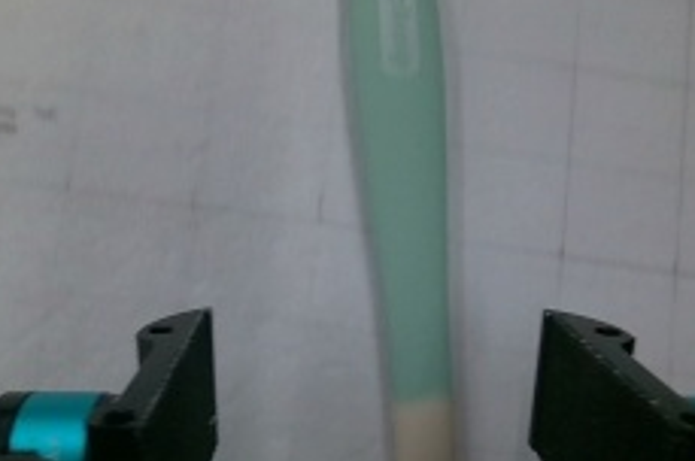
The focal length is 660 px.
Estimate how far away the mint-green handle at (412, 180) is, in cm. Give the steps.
Physical span: about 1.6 cm
Opposite edges: (364, 183), (445, 178)
Span in the image = sqrt((445 - 364)^2 + (183 - 178)^2) = 81 px
Depth = focal length * physical span / span in the image = 660 * 1.6 / 81 = 13.0 cm
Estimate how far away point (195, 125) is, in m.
0.127
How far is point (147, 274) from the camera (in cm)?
12.3
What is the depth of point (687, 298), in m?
0.130
